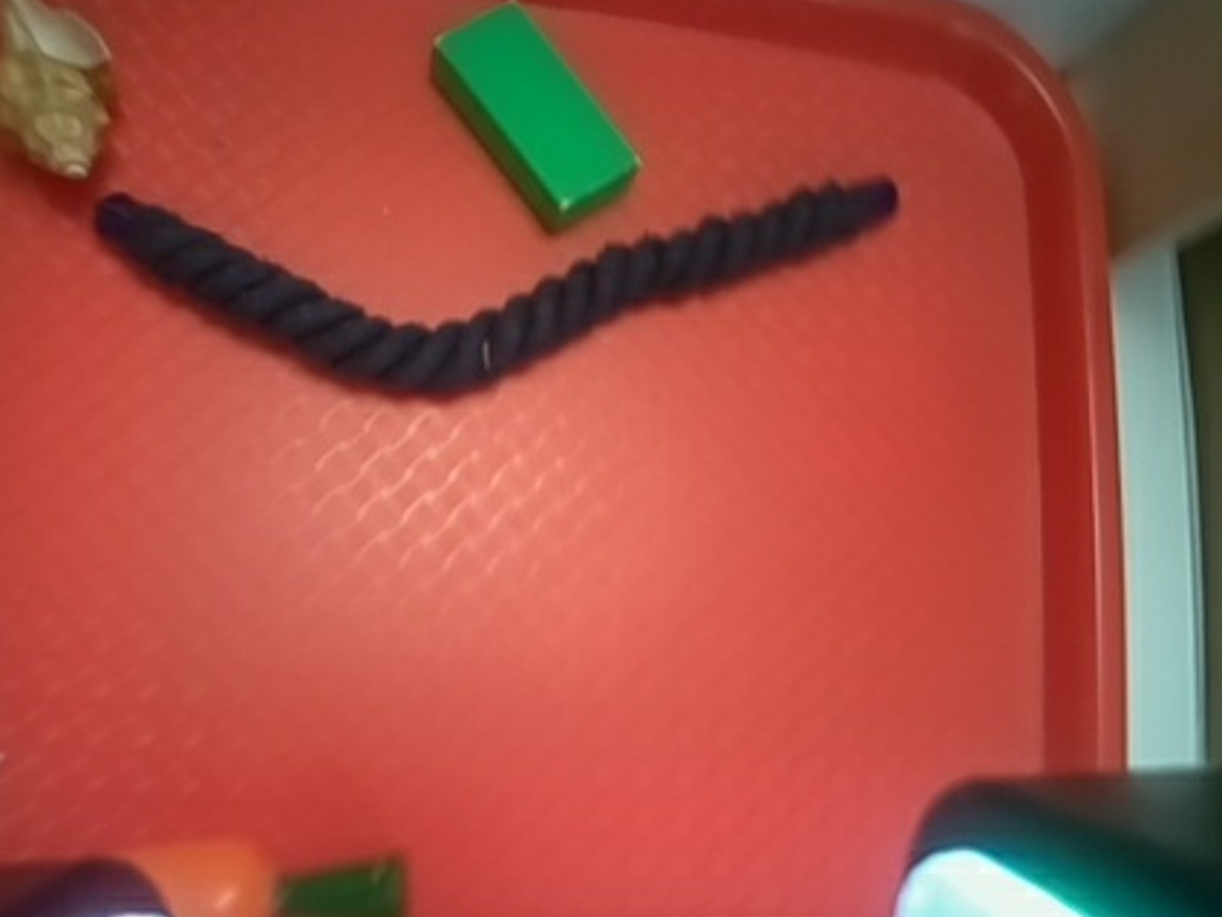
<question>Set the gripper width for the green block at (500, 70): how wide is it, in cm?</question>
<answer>3.1 centimetres</answer>
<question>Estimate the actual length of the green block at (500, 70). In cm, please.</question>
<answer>6.2 centimetres</answer>
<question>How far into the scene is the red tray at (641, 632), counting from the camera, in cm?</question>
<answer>26.0 centimetres</answer>
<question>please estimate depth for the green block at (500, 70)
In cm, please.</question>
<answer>25.4 centimetres</answer>
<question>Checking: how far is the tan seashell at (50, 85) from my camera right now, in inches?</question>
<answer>8.5 inches</answer>
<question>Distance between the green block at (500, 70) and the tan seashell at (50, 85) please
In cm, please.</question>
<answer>11.4 centimetres</answer>
